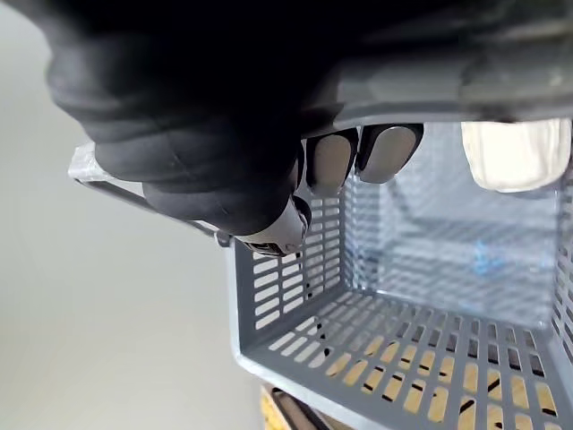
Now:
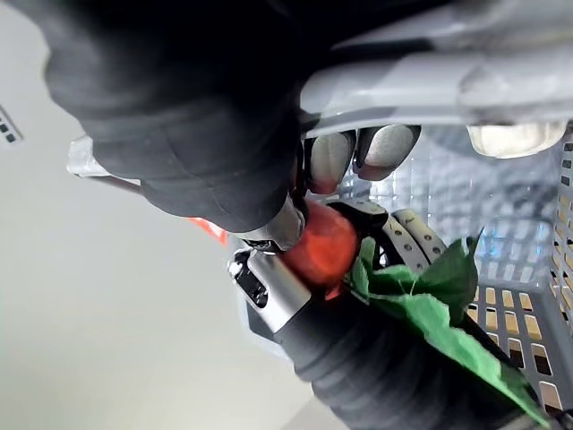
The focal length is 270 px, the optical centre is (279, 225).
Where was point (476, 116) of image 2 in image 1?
on the gripper
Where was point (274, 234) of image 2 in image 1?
on the gripper
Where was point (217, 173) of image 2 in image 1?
on the gripper
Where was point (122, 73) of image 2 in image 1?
on the gripper
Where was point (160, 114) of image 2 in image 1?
on the gripper
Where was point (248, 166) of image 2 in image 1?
on the gripper
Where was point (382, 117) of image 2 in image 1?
on the gripper
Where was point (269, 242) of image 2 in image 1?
on the gripper
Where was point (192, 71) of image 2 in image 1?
on the gripper
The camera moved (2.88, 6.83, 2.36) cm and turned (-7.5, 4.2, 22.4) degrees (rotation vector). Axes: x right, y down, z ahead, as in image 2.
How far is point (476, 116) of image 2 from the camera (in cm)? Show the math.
In image 1: it moves with the camera, so can't triangulate
Estimated depth ≈ 6.1 cm
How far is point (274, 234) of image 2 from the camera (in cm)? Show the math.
In image 1: it moves with the camera, so can't triangulate
Estimated depth ≈ 10.3 cm
